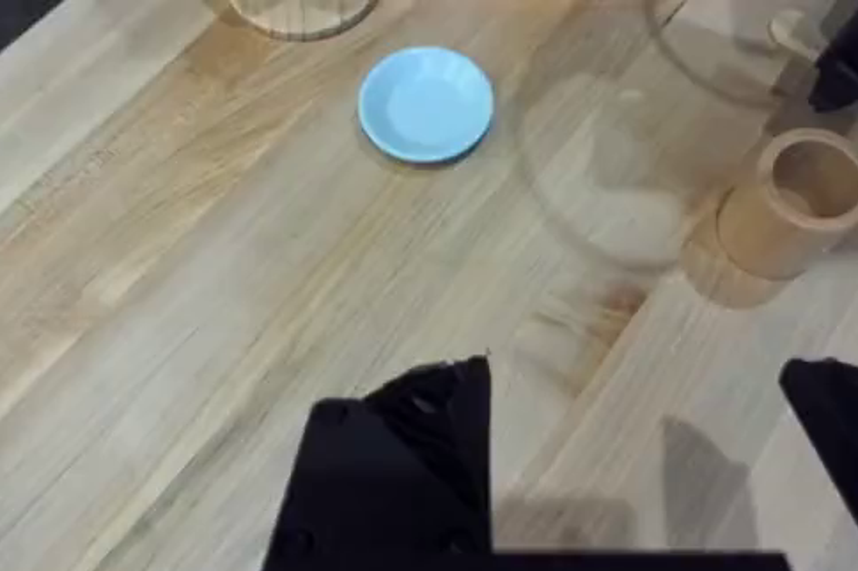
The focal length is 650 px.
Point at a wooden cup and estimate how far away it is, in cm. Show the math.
Pixel: (777, 211)
Opposite edges: (756, 162), (828, 247)
Size in the image = √((828 - 756)² + (247 - 162)²) = 111 px
Actual size ≈ 5.4 cm
Distance = focal length × actual size / size in the image = 650 × 5.4 / 111 = 31.6 cm
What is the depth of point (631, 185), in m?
0.38
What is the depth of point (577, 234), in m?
0.36
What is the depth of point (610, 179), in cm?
37.6
